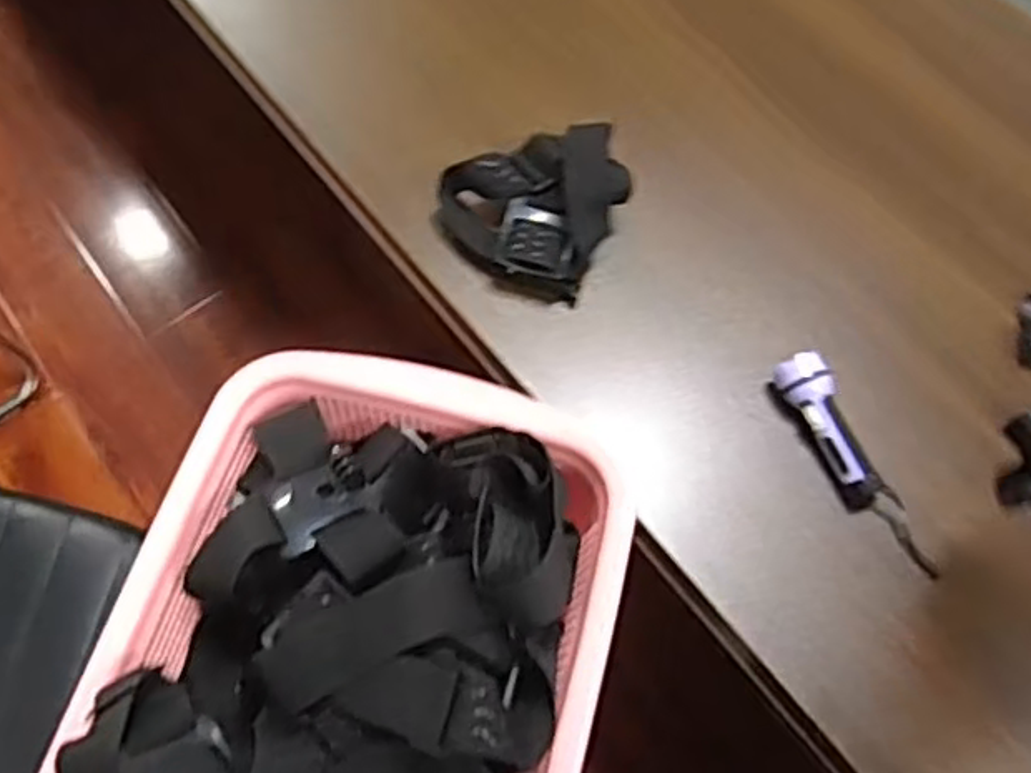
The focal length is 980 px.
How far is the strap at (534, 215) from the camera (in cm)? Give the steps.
Edges: (435, 196), (631, 195)
Actual size ~ 14.9 cm
Size in the image = sqrt((631 - 435)**2 + (196 - 195)**2) = 196 px
Depth = focal length * actual size / size in the image = 980 * 14.9 / 196 = 74.5 cm
